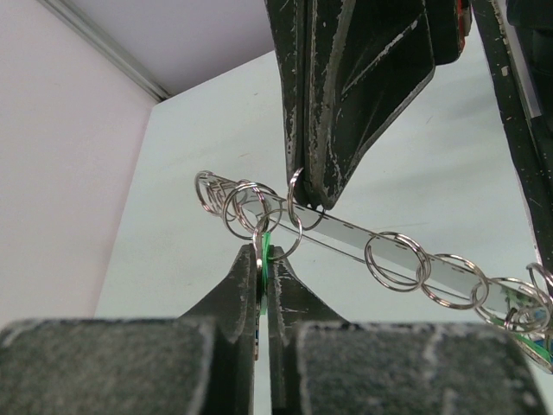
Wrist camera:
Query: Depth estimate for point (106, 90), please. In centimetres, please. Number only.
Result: 82.5
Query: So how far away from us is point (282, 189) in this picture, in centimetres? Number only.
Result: 58.0
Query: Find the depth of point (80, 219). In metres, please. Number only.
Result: 0.714
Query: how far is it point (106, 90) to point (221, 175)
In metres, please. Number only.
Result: 0.382
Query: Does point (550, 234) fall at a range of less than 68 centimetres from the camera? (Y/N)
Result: Y.
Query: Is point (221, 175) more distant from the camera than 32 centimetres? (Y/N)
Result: Y.
